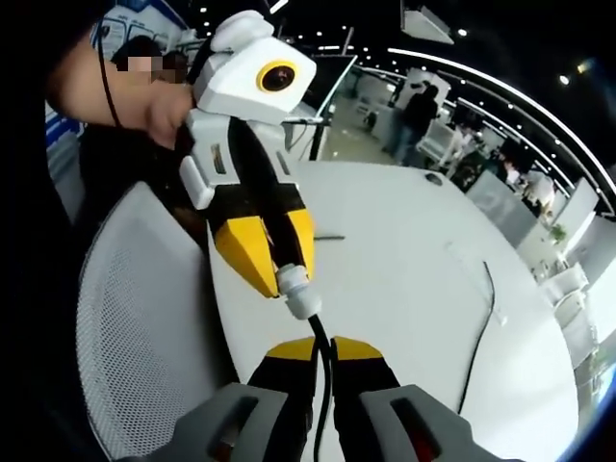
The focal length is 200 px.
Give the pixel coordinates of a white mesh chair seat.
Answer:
(136,327)

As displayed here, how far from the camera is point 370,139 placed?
11.910 feet

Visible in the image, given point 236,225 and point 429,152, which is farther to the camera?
point 429,152

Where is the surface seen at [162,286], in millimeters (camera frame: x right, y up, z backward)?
(-216, -66, -218)

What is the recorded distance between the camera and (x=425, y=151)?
95.46 inches

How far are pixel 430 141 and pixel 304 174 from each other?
2703mm

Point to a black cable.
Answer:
(321, 351)

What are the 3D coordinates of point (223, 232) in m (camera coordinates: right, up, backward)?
(-0.048, 0.003, -0.096)

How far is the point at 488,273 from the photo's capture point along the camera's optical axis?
47.6 centimetres

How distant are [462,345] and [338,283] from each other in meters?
0.30

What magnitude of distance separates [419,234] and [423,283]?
0.17 metres

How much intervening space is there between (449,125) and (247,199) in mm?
3293

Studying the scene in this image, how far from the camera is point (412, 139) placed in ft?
8.98

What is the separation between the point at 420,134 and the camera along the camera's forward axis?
2.53 m

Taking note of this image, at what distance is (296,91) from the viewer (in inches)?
4.89

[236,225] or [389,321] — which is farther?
[389,321]

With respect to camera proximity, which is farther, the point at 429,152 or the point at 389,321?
the point at 429,152

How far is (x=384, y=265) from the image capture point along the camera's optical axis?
0.40 meters

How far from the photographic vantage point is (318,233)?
0.42 m
